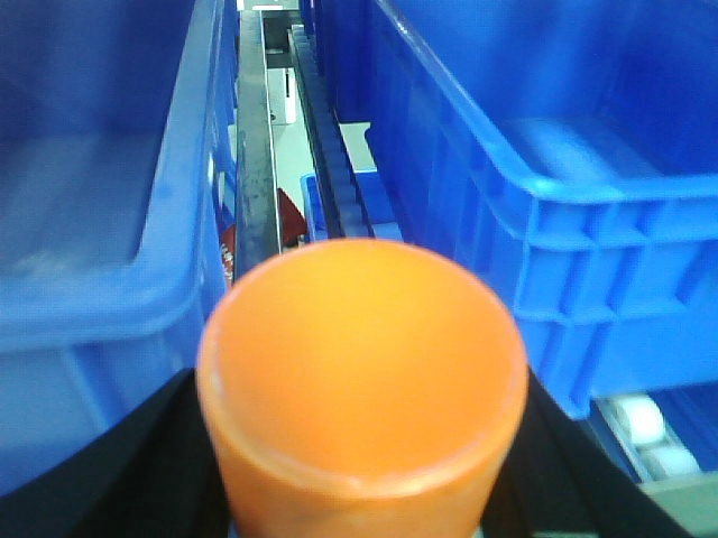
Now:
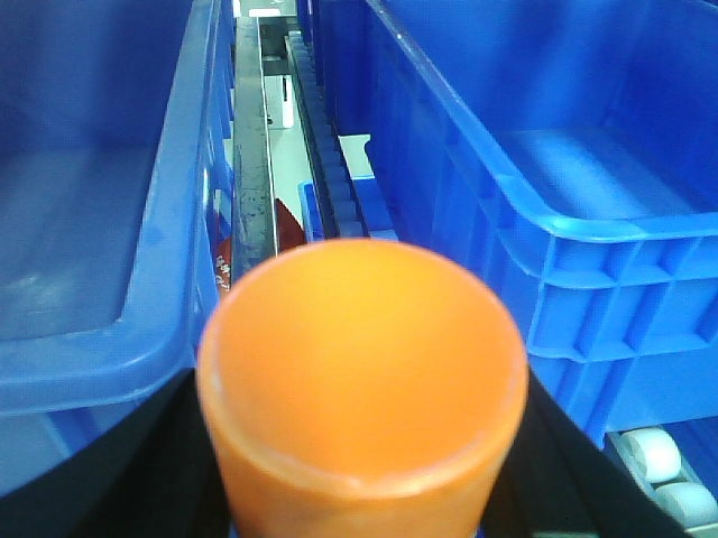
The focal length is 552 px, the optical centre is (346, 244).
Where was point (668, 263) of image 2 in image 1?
[646, 226]
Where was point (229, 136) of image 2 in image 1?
[233, 121]
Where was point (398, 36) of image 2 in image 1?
[397, 22]
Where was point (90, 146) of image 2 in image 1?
[98, 132]
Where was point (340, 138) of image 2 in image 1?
[341, 125]
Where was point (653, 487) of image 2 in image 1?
[638, 451]
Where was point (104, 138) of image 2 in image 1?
[112, 124]
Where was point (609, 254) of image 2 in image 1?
[589, 217]
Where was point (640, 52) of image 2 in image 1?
[634, 42]
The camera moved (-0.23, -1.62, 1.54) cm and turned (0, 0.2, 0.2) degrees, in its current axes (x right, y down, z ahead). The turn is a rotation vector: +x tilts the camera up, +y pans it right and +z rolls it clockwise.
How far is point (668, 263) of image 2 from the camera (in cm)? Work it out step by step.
Match in image 1: (646, 226)
Lens distortion: small
Without the rotation = (646, 226) rotated by (0, -0.2, -0.2) degrees = (643, 225)
Disparity in y = 225 - 263 = -38 px
Pixels from centre = 225 - 244 = -19 px
Depth = (focal length * move down - pixels from centre * move ahead) / disparity = (552 * (-1.62) - (-19) * 1.54) / (-38) = (-894.24 - (-29.26)) / (-38) = -864.98 / (-38) = 22.8 cm
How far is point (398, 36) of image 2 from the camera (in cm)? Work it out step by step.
Match in image 1: (397, 22)
Lens distortion: small
Without the rotation = (397, 22) rotated by (0, -0.2, -0.2) degrees = (394, 22)
Disparity in y = 22 - 36 = -14 px
Pixels from centre = 22 - 244 = -222 px
Depth = (focal length * move down - pixels from centre * move ahead) / disparity = (552 * (-1.62) - (-222) * 1.54) / (-14) = (-894.24 - (-341.88)) / (-14) = -552.36 / (-14) = 39.5 cm
